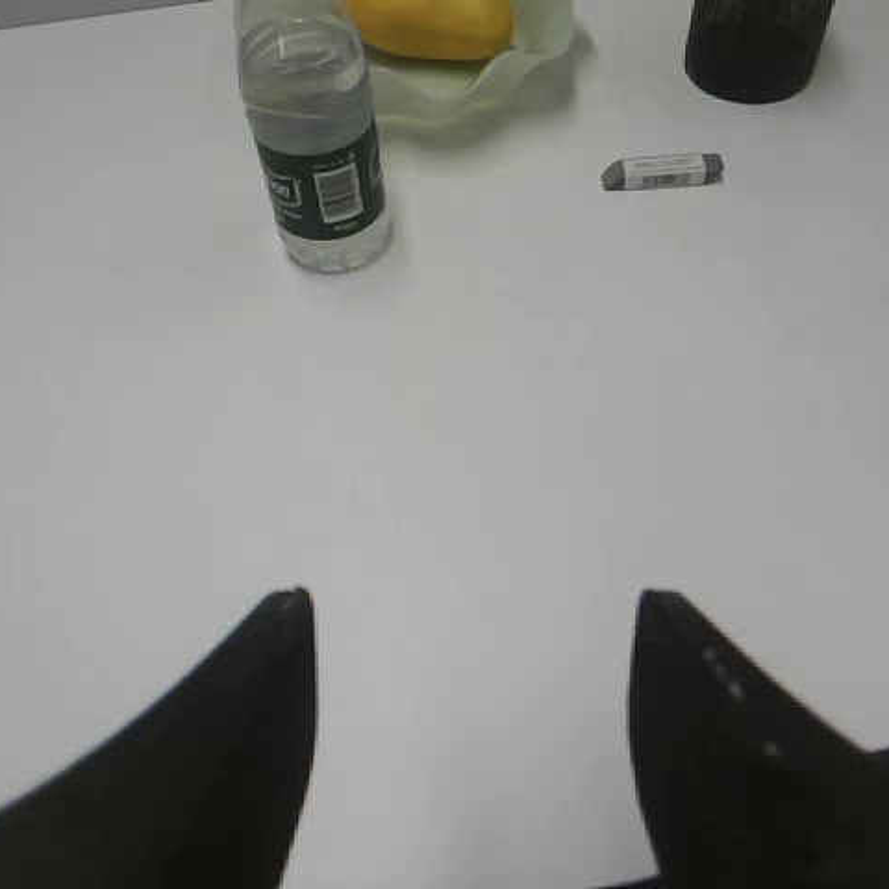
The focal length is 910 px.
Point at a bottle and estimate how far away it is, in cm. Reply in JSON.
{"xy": [304, 63], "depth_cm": 40.2}
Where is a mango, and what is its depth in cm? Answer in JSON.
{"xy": [415, 28], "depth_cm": 55.6}
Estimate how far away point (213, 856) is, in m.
0.079
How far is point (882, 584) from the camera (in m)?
0.366
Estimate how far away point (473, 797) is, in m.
0.326
